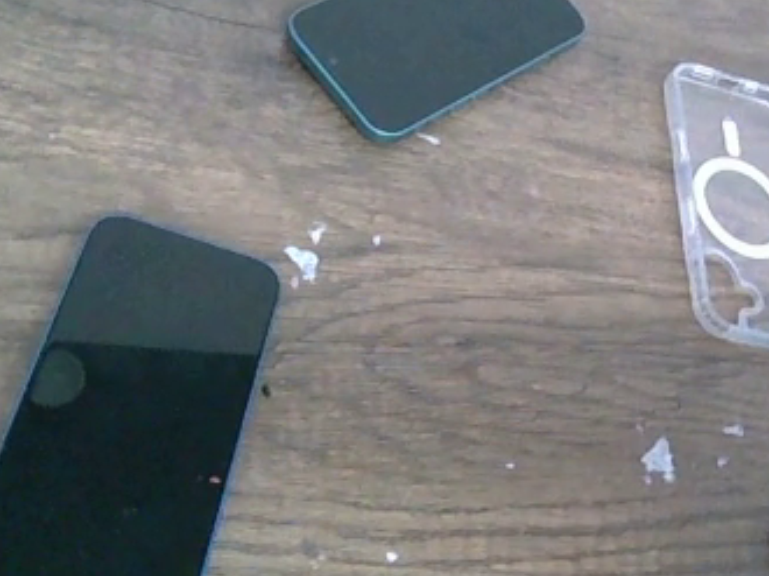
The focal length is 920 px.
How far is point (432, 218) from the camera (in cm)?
38.3
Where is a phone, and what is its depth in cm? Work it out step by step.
Location: (96, 511)
Edges: (16, 408), (228, 479)
Size in pixels = √((228 − 16)² + (479 − 408)²) = 224 px
Real size ≈ 7.0 cm
Distance = focal length × real size ÷ size in pixels = 920 × 7.0 ÷ 224 = 28.8 cm
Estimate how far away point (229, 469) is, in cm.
30.3
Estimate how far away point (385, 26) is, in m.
0.406
